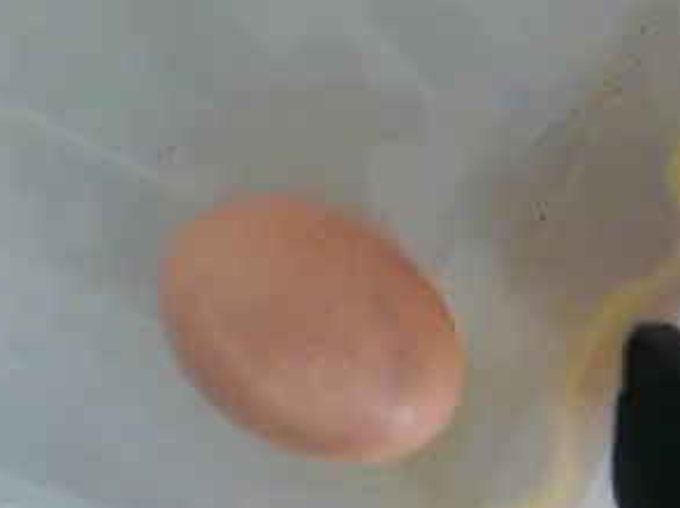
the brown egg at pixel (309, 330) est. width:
4.0 centimeters.
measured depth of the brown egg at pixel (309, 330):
19.6 centimeters.
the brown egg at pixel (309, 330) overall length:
5.9 centimeters.
